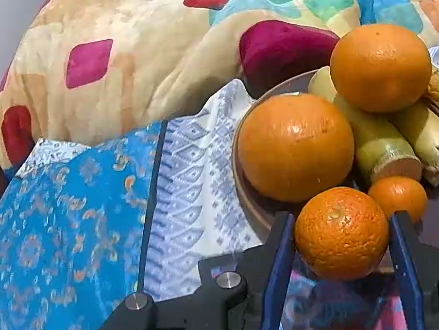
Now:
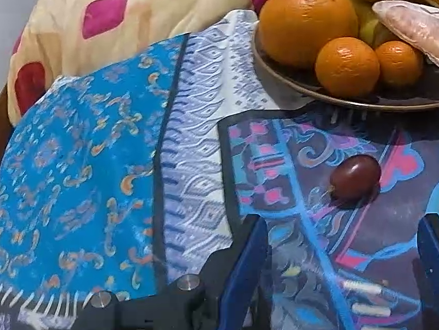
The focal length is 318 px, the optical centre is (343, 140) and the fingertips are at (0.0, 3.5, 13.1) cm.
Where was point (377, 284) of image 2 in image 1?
out of view
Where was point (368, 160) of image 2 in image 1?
out of view
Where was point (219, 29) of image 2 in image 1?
[199, 124]
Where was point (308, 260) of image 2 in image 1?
out of view
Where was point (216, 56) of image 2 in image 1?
[196, 158]
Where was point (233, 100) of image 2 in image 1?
[214, 237]
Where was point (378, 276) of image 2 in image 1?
out of view
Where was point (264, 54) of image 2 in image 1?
[245, 180]
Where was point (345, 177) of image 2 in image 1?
out of view
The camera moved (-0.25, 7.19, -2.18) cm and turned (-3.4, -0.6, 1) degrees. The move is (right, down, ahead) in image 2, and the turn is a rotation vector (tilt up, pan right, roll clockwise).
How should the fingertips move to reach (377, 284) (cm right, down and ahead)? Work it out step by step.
In image 1: out of view, so can't triangulate
Depth by eye ≈ 12.0 cm
Right of the camera ≈ 1.4 cm
Down from the camera ≈ 5.9 cm
Offset = (right, down, depth) - fingertips = (1.4, 5.9, 12.0) - (0.0, 3.5, 13.1) = (1.4, 2.4, -1.1) cm
Between the fingers? no
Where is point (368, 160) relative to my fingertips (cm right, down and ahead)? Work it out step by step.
In image 1: out of view, so can't triangulate
Depth by eye ≈ 15.4 cm
Right of the camera = (x - centre x) · depth / focal length = (368 - 343) · 15.4 / 318 = 1.2 cm
Down from the camera = (y - centre y) · depth / focal length = (160 - 140) · 15.4 / 318 = 1.0 cm
Offset = (right, down, depth) - fingertips = (1.2, 1.0, 15.4) - (0.0, 3.5, 13.1) = (1.2, -2.5, 2.3) cm
Between the fingers? no
